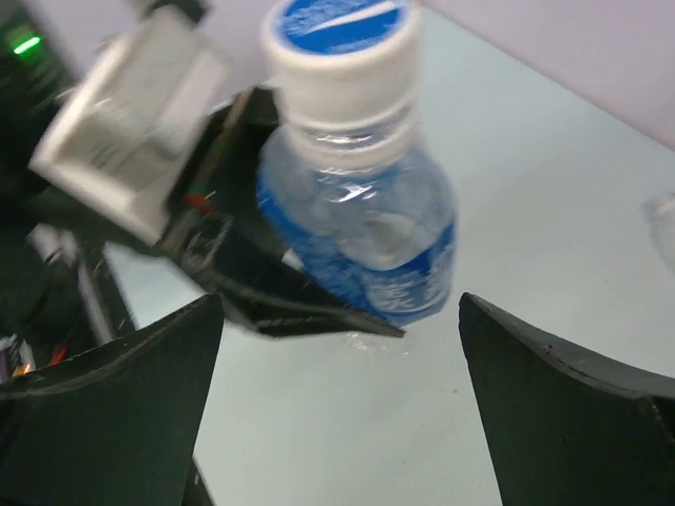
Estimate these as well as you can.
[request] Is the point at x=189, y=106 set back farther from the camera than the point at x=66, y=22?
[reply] no
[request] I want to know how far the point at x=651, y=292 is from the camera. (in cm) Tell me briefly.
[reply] 45.0 centimetres or so.
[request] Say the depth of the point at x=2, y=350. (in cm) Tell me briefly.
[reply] Depth: 47.8 centimetres.
